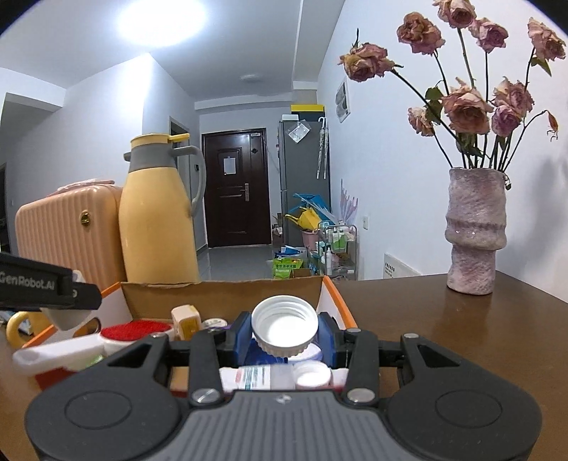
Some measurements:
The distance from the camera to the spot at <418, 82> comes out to 83 centimetres.
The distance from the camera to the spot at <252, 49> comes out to 240 centimetres.
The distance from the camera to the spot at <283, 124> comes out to 275 centimetres.
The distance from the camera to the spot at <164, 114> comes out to 280 centimetres.
